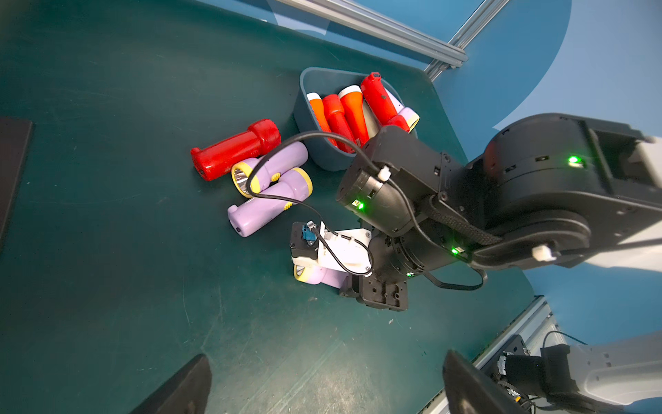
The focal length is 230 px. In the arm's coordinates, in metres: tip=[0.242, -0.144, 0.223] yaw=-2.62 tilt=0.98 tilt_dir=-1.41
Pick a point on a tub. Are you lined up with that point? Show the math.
Tub: at (316, 147)
Spot straight below the gripper: (241, 334)
Gap right in the picture ≈ 0.075 m
Gap up in the picture ≈ 0.259 m
Picture right, in the arm's axes = (cos(yaw), sin(yaw)) = (cos(-2.62), sin(-2.62)) = (-0.867, -0.498)
Picture up, in the arm's axes = (-sin(yaw), cos(yaw)) = (0.498, -0.867)
Move = gap right * picture right + gap up * picture up = 0.075 * (-0.867, -0.498) + 0.259 * (0.498, -0.867) = (0.064, -0.262) m
Target = tip + move = (0.242, -0.144) + (0.064, -0.262) = (0.306, -0.406) m
Distance to move = sqrt(0.064^2 + (-0.262)^2) = 0.270 m
Lined up (within 0.02 m)? 0.270 >= 0.02, so no
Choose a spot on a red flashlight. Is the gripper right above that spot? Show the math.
Red flashlight: at (236, 149)
Spot straight below the gripper: (241, 334)
Gap right in the picture ≈ -0.042 m
Gap up in the picture ≈ 0.208 m
Picture right, in the arm's axes = (cos(yaw), sin(yaw)) = (cos(-2.62), sin(-2.62)) = (-0.867, -0.498)
Picture up, in the arm's axes = (-sin(yaw), cos(yaw)) = (0.498, -0.867)
Move = gap right * picture right + gap up * picture up = -0.042 * (-0.867, -0.498) + 0.208 * (0.498, -0.867) = (0.140, -0.159) m
Target = tip + move = (0.242, -0.144) + (0.140, -0.159) = (0.382, -0.303) m
Distance to move = sqrt(0.140^2 + (-0.159)^2) = 0.212 m
Lined up (within 0.02 m)? 0.212 >= 0.02, so no
